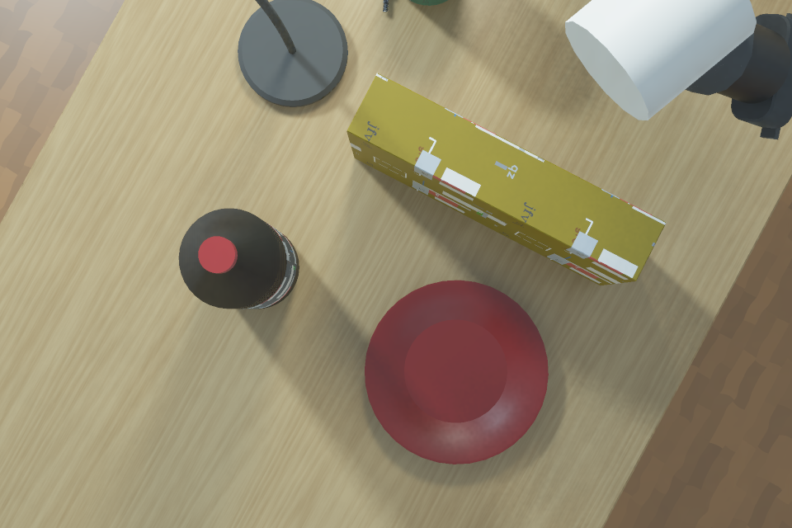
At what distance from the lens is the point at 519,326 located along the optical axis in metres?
1.363

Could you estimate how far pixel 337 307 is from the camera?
4.529 ft

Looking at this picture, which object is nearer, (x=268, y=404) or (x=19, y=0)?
(x=268, y=404)

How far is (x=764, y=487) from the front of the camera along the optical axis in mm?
2177

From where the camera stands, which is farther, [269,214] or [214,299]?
[269,214]

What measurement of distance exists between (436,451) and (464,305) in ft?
0.504

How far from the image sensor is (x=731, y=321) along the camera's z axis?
2.187 meters

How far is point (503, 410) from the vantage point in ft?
4.488

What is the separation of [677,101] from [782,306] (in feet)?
2.966

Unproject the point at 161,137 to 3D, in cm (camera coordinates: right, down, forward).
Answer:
(-24.7, -13.3, 138.7)

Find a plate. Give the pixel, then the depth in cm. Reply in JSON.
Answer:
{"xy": [456, 372], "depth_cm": 137.4}

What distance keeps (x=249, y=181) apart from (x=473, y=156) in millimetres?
307

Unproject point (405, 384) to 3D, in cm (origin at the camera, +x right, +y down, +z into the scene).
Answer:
(1.0, 12.5, 137.3)

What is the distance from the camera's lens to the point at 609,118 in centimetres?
138.7

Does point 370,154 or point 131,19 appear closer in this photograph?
point 370,154

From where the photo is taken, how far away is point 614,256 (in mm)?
1171

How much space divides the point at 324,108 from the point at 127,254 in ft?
0.845

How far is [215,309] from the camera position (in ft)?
4.529
